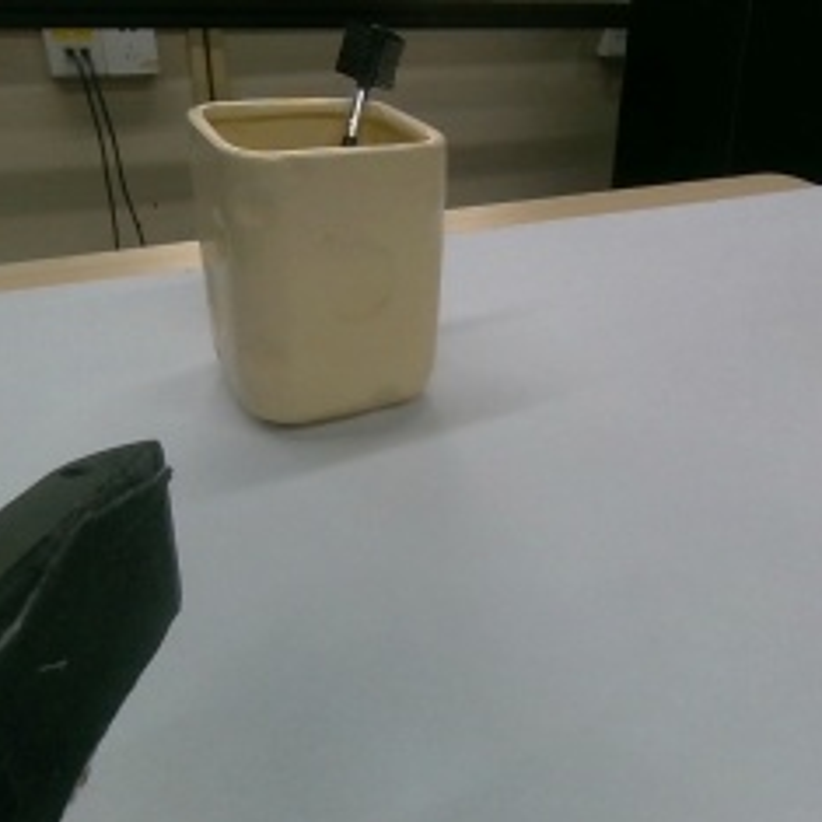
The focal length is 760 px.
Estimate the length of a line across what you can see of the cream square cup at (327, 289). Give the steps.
Real span ≈ 13.2 cm
Endpoints: (315, 99), (336, 417)
Apparent span = √((336 − 315)² + (417 − 99)²) = 319 px
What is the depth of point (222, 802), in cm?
17.6
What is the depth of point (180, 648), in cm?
21.1
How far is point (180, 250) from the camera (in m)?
0.509
